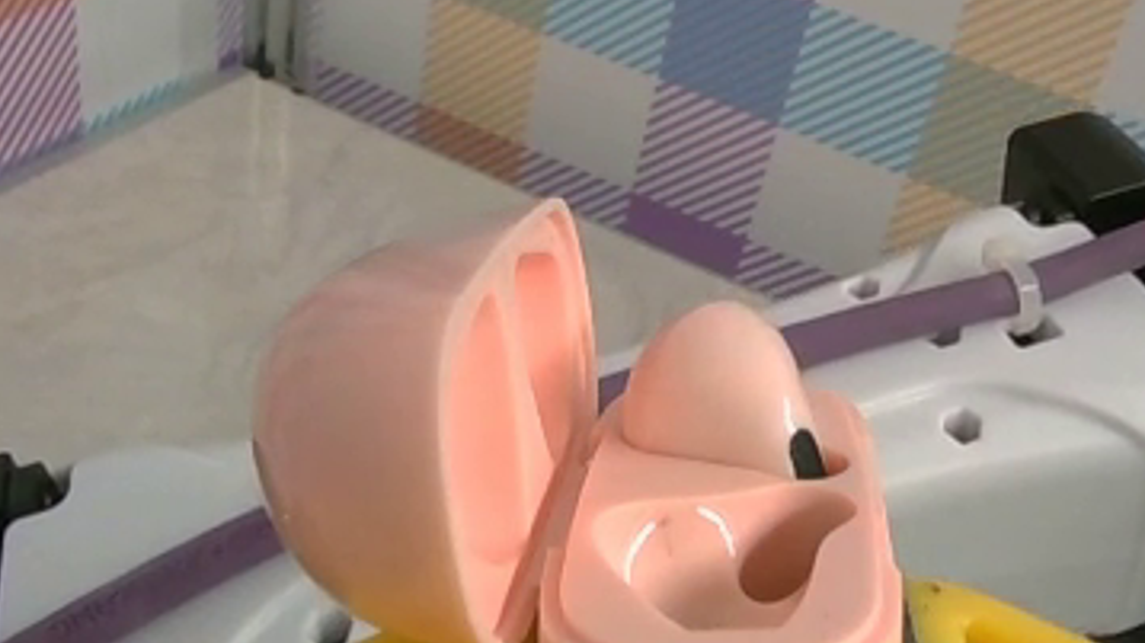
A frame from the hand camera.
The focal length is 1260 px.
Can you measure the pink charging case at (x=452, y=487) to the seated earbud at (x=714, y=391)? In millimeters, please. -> approximately 24 millimeters
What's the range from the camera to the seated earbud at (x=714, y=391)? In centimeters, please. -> approximately 8.4 centimeters
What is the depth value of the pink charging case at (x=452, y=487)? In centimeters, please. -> approximately 6.4 centimeters
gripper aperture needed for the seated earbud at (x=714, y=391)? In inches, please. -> approximately 0.5 inches
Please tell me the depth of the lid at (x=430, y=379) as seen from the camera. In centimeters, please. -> approximately 6.4 centimeters
